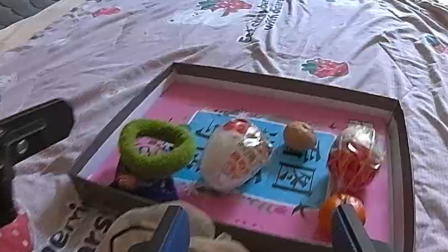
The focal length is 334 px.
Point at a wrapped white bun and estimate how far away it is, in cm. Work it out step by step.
Position in the image: (237, 160)
Endpoints: (204, 183), (259, 128)
Size in pixels = sqrt((259 - 204)^2 + (183 - 128)^2) = 78 px
Physical size: about 6.8 cm
Distance from the camera = focal length * physical size / size in pixels = 334 * 6.8 / 78 = 29.1 cm
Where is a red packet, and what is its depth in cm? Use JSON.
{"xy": [356, 160], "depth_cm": 27.8}
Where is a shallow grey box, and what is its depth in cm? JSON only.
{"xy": [402, 160], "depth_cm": 31.6}
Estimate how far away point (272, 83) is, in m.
0.42
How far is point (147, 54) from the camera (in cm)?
50.5
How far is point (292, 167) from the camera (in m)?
0.33
